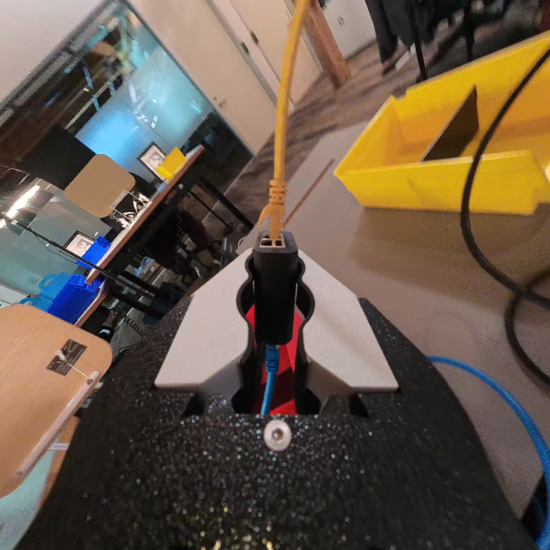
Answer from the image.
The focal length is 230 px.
Find the distance between the grey table at (402, 282) and the camera. (in meters) Answer in JSON.
Answer:
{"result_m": 0.35}
Where along the depth axis is the yellow bin at (431, 178), counting from the camera in meters? Answer in JSON.
Answer:
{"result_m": 0.33}
Tell me the distance between the camera and the point at (151, 274). (in meters) Answer in JSON.
Answer:
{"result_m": 3.80}
What's the camera's distance to the point at (192, 284) in meters? Answer in JSON.
Answer:
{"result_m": 2.67}
Depth estimate for the point at (23, 13), please. (in meters) Answer in JSON.
Answer:
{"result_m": 2.43}
